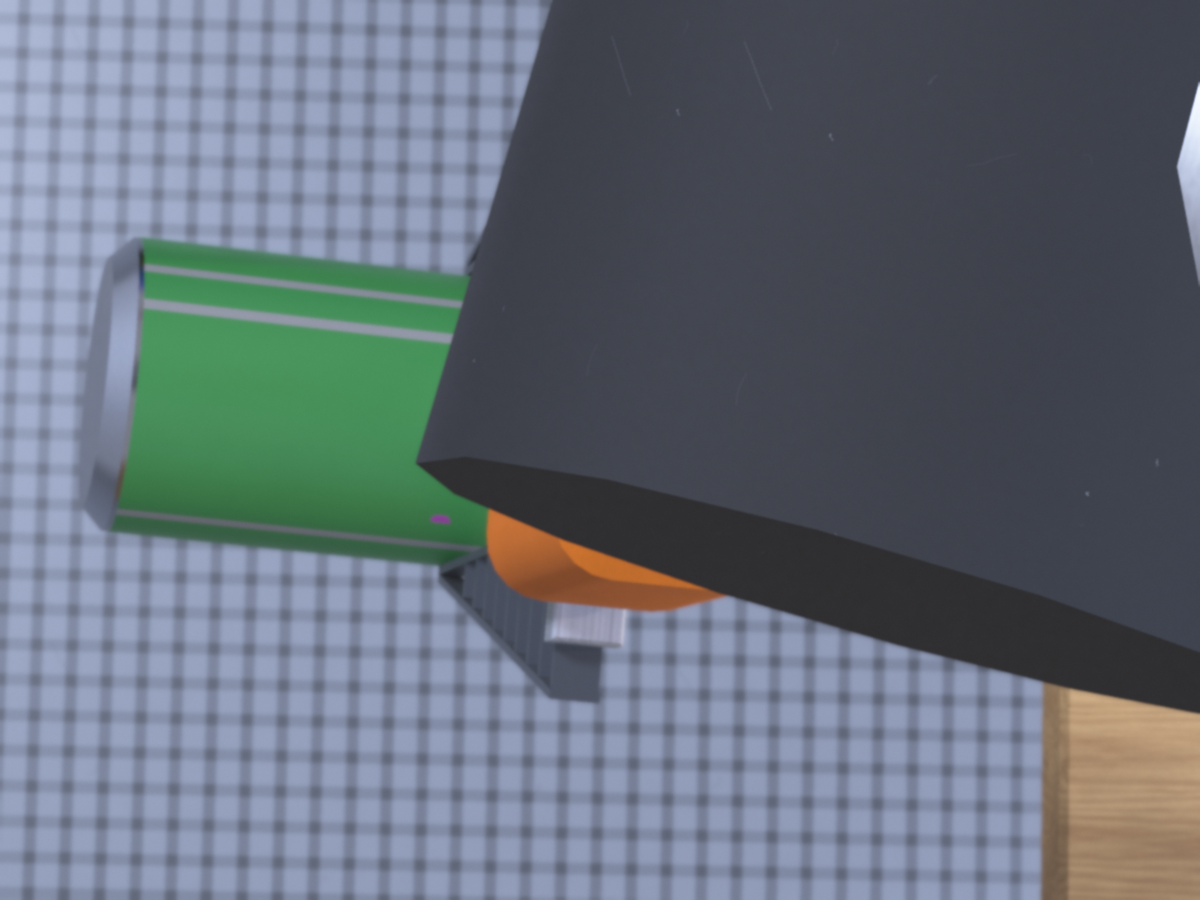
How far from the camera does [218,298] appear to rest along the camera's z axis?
683 mm

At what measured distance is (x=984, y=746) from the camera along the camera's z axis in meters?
1.669

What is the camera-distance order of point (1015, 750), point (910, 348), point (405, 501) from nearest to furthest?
point (910, 348), point (405, 501), point (1015, 750)

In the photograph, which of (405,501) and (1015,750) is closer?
(405,501)

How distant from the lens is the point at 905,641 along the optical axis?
45.2cm

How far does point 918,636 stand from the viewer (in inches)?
17.36

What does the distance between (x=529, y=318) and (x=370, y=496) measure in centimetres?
30.2

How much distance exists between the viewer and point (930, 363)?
14.44 inches

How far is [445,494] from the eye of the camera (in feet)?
2.262

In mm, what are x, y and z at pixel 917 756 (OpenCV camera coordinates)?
(135, 130, 1667)

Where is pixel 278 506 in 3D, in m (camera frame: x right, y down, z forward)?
(-0.056, 0.010, 0.687)

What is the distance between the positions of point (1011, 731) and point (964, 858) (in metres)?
0.058

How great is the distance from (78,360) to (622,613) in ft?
3.607

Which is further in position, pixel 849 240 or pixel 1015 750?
pixel 1015 750

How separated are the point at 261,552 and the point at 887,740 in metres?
0.278

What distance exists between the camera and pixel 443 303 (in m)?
0.695

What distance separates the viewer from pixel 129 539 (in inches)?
65.29

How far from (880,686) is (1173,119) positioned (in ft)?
4.288

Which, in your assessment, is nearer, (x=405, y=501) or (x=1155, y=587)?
(x=1155, y=587)

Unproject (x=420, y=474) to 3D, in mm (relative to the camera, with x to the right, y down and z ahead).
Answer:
(-31, 4, 687)

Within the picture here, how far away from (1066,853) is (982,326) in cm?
56.9

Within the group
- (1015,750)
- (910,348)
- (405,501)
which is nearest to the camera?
(910,348)

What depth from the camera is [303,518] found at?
2.264 feet
